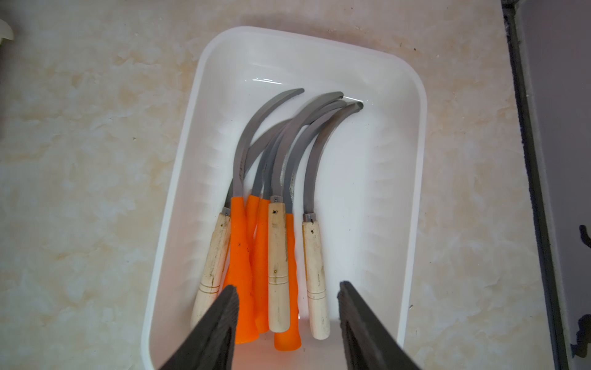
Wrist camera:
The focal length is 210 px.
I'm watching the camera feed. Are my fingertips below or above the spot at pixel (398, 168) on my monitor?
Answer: In the photo, the fingertips are below the spot at pixel (398, 168).
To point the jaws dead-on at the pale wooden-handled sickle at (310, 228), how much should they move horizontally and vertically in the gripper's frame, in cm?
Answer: It's 2.5 centimetres to the right and 7.6 centimetres down.
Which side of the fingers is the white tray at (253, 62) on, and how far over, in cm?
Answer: 4.6 centimetres to the left, more or less.
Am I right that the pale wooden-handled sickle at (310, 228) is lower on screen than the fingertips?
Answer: No.
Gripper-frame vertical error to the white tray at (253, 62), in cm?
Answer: The TCP, moving up or down in the tool frame to center on the white tray at (253, 62), needs to go 9.4 centimetres up.
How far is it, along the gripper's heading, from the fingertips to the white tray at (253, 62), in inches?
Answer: 8.8 inches ahead.
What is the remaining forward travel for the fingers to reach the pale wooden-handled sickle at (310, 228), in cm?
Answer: About 14.2 centimetres, forward only.
